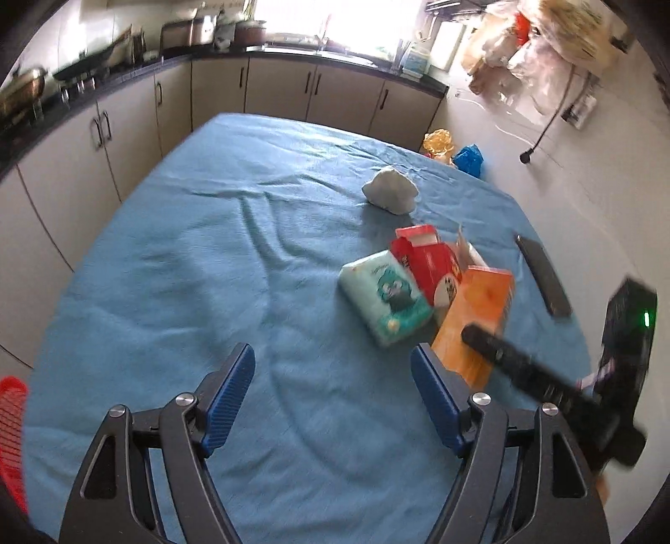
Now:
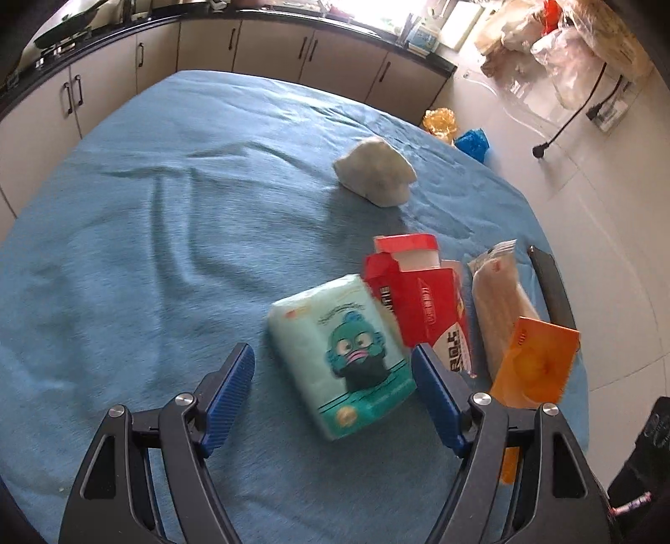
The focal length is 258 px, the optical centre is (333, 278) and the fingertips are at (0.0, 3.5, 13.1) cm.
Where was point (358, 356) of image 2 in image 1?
[395, 292]
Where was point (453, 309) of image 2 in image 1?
[446, 266]
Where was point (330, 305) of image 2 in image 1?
[376, 265]
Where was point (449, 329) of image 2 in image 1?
[445, 277]
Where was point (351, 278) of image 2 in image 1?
[385, 252]
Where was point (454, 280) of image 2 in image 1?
[447, 250]
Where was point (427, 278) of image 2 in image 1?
[429, 249]
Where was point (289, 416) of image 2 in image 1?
[356, 333]
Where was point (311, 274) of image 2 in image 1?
[359, 255]
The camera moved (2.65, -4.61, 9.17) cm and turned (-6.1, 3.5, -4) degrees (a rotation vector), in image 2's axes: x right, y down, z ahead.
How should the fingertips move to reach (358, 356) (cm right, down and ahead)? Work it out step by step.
In image 1: (395, 292)
Lens distortion: small
Without the rotation = (395, 292) rotated by (6.1, -3.5, 4) degrees = (378, 268)
Disparity in y = 268 − 356 = -88 px
Pixels from centre = 268 − 278 = -10 px
Depth = (focal length × move down − pixels from centre × move ahead) / disparity = (258 × (-4.61) − (-10) × 9.17) / (-88) = (-1189.38 − (-91.7)) / (-88) = -1097.68 / (-88) = 12.5 cm
Right of the camera = (x − centre x) × depth / focal length = (358 − 333) × 12.5 / 258 = 1.2 cm
Down from the camera = (y − centre y) × depth / focal length = (356 − 278) × 12.5 / 258 = 3.8 cm
Offset = (right, down, depth) − fingertips = (1.2, 3.8, 12.5) − (0.0, 3.5, 13.1) = (1.2, 0.3, -0.6) cm
Would closing now pinch that exact spot? yes
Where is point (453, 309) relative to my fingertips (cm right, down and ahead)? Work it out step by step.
In image 1: (446, 266)
Lens distortion: small
Without the rotation = (446, 266) rotated by (6.1, -3.5, 4) degrees = (430, 246)
Disparity in y = 246 − 309 = -63 px
Pixels from centre = 246 − 278 = -32 px
Depth = (focal length × move down − pixels from centre × move ahead) / disparity = (258 × (-4.61) − (-32) × 9.17) / (-63) = (-1189.38 − (-293.44)) / (-63) = -895.94 / (-63) = 14.2 cm
Right of the camera ≈ 7.2 cm
Down from the camera ≈ 1.9 cm
Offset = (right, down, depth) − fingertips = (7.2, 1.9, 14.2) − (0.0, 3.5, 13.1) = (7.2, -1.6, 1.1) cm
Would closing now pinch that exact spot? no
